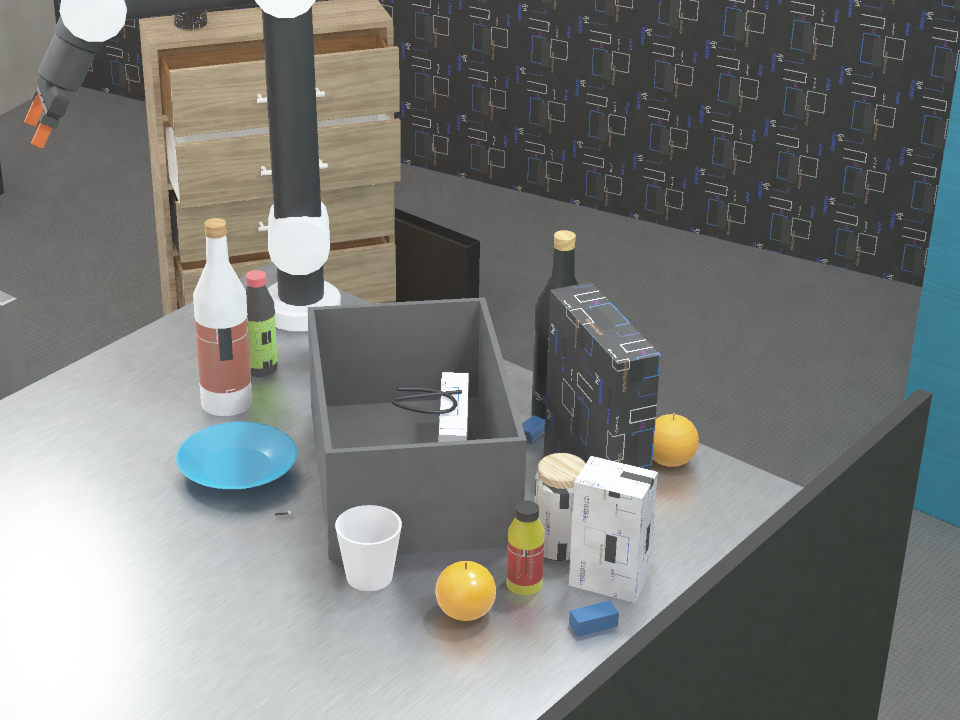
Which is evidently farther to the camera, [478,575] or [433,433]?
[433,433]

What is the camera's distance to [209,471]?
8.565 ft

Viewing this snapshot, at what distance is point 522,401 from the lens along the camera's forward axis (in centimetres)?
278.9

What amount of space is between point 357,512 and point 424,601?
0.146 meters

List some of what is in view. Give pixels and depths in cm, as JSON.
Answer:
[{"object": "box", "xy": [612, 528], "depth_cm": 233.5}, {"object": "cup", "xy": [368, 545], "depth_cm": 233.8}]

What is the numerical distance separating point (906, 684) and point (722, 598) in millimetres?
1608

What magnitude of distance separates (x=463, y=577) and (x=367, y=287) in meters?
2.154

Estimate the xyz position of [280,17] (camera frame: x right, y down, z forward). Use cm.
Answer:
(-29.0, -49.8, 268.7)

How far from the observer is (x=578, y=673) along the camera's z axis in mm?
2261

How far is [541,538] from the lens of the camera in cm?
235.5

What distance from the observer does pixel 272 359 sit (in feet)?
9.292

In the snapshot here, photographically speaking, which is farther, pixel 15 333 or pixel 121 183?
pixel 121 183

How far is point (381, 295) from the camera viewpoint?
4.426 meters

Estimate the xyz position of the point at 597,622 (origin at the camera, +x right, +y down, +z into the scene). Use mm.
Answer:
(147, 329, 2322)

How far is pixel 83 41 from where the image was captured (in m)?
2.730

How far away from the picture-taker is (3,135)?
5661mm

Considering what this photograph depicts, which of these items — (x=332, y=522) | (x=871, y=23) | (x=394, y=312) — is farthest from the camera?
(x=871, y=23)

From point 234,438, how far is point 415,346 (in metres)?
0.297
